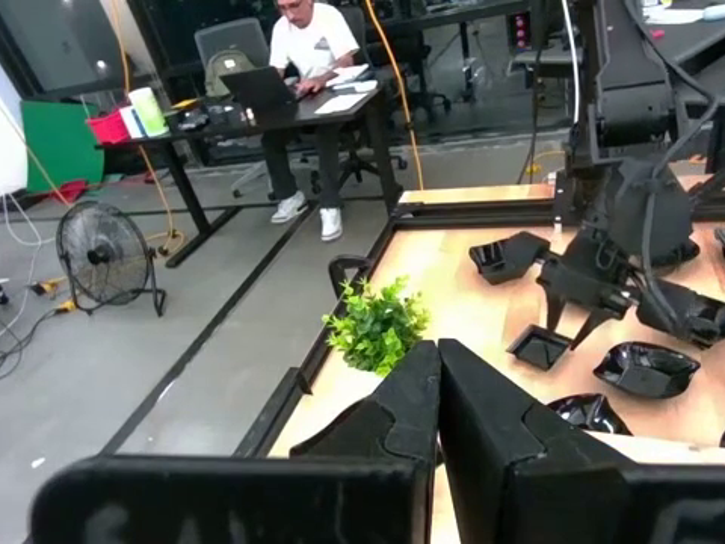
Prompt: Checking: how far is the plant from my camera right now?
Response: From the look of it, the plant is 21.6 in from the camera.

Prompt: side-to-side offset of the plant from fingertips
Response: Lining my fingers up with the plant takes a sideways move of 0.9 in to the left.

